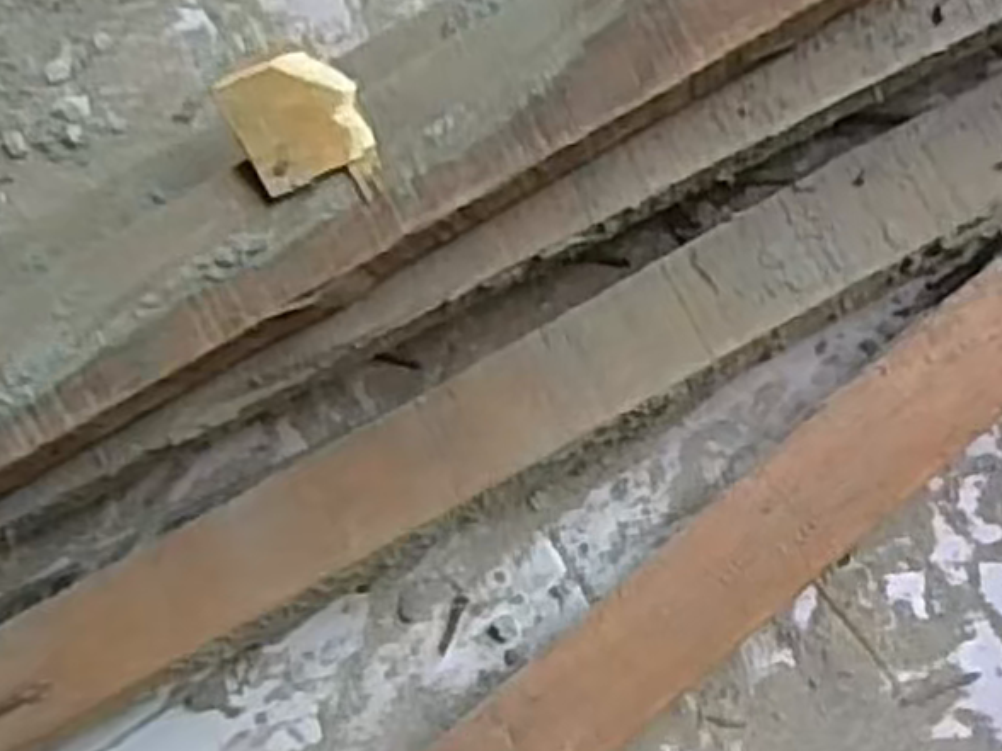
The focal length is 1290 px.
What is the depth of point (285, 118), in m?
0.441
